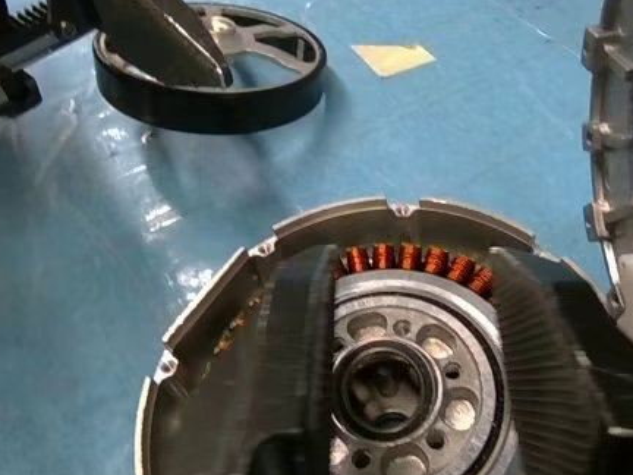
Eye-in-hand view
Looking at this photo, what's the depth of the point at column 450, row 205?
13.7 cm
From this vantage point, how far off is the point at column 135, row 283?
19.6 cm
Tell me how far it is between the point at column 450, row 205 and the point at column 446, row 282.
2.1 cm
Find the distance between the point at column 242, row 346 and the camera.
7.3 cm
